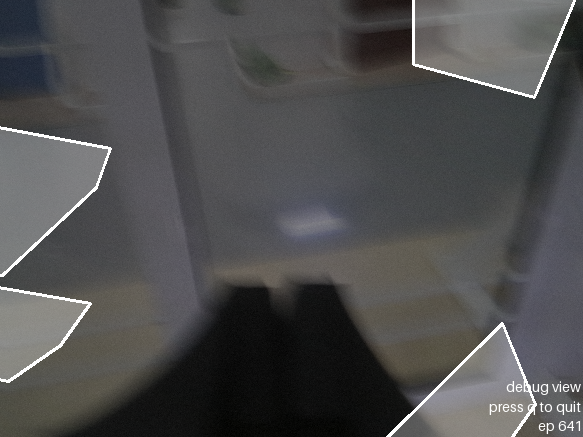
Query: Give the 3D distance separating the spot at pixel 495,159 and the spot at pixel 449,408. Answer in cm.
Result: My estimate is 61.5cm.
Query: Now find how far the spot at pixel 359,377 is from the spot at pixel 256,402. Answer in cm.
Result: Just about 1.9cm.
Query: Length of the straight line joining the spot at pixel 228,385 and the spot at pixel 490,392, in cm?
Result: It's about 113.4cm.
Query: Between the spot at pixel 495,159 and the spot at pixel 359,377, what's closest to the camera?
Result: The spot at pixel 359,377 is in front.
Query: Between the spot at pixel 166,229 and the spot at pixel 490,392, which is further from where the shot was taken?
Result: Farther: the spot at pixel 490,392
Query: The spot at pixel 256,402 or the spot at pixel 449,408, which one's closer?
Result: The spot at pixel 256,402, I think.
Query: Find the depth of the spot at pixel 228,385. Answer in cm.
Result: The spot at pixel 228,385 sits about 8.1cm away.
